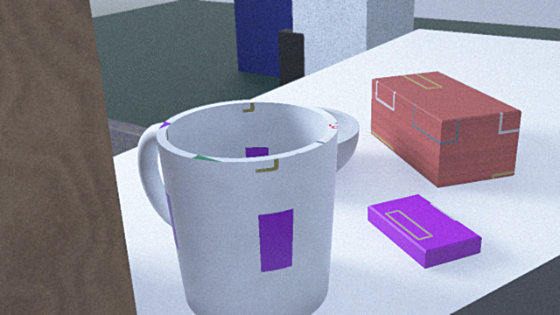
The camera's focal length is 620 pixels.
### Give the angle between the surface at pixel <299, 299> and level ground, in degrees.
86

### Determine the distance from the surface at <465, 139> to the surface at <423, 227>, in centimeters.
8

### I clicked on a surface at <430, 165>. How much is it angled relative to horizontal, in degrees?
90

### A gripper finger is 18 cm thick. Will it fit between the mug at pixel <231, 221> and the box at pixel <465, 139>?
Nope.

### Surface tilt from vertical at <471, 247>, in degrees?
0

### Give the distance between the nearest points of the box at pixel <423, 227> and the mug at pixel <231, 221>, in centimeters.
4

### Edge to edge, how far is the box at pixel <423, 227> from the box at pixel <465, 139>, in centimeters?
3

